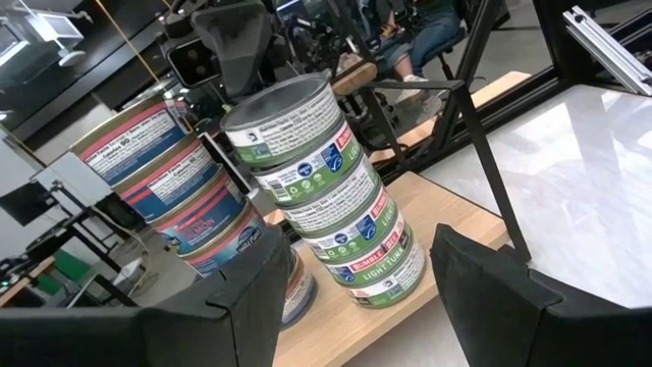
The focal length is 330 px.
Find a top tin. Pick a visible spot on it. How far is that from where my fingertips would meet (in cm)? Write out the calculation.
Where the fingertips would meet: pixel (359, 244), depth ≈ 11.0 cm
Top tin: pixel (279, 121), depth ≈ 21.1 cm
Ahead = object depth - fingertip depth = 21.1 - 11.0 = 10.1 cm
Right of the fingertips ≈ -4.2 cm
Down from the fingertips ≈ -6.1 cm
Distance = √(ahead² + right² + down²) = √(10.1² + (-4.2)² + (-6.1)²) = 12.5 cm
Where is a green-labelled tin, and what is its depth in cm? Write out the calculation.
Pixel: (300, 178)
Edge pixels: (267, 192), (355, 140)
Span in the image = √((355 - 267)² + (192 - 140)²) = 102 px
Real span ≈ 7.5 cm
Depth = focal length × real span / span in the image = 330 × 7.5 / 102 = 24.3 cm
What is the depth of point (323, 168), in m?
0.23
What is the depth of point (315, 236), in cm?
25.4
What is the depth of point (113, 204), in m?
3.96
